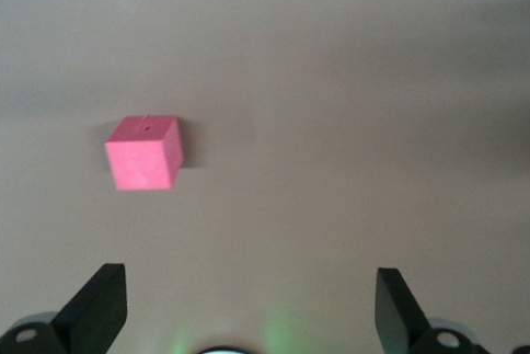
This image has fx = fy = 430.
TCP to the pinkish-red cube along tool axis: 10.9 in
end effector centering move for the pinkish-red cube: Left: 5.0 in; up: 0.6 in
